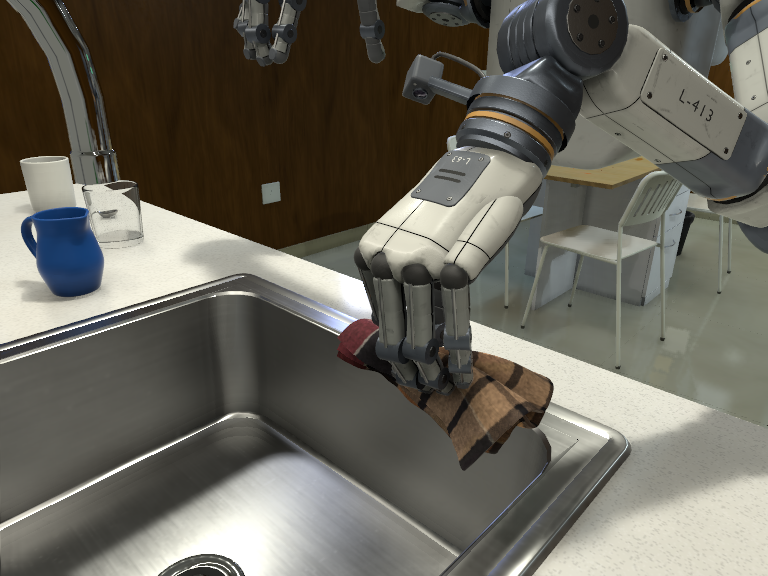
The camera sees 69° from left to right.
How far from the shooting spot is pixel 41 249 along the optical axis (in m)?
0.668

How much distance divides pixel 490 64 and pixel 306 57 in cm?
273.6

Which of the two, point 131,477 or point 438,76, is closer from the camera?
point 438,76

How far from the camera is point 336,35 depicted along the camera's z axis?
10.916ft

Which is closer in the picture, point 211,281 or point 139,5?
point 211,281

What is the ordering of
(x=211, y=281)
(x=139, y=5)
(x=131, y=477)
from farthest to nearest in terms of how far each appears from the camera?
1. (x=139, y=5)
2. (x=211, y=281)
3. (x=131, y=477)

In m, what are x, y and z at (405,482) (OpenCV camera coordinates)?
(0.022, 0.203, 0.582)

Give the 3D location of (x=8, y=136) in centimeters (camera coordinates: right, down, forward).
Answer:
(-152.0, -61.3, 226.4)

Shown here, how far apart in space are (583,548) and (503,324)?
2399mm

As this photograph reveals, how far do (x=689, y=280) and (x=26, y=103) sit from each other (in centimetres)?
345.1

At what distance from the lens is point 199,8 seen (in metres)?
2.691

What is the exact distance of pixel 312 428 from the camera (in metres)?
0.679

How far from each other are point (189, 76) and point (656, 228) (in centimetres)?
240.7

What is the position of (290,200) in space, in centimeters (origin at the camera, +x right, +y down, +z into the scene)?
(-56.9, -53.2, 340.3)

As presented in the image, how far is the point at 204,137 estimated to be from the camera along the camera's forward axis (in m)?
2.885

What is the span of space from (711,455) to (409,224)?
0.310m

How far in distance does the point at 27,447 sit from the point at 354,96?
328.8 centimetres

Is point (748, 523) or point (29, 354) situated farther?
point (29, 354)

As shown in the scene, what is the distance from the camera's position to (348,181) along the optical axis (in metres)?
3.716

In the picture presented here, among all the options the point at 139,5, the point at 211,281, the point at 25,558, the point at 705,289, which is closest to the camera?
the point at 25,558

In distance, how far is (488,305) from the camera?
2906mm

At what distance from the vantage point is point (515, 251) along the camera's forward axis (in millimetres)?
3721

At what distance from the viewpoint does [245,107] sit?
9.882 ft
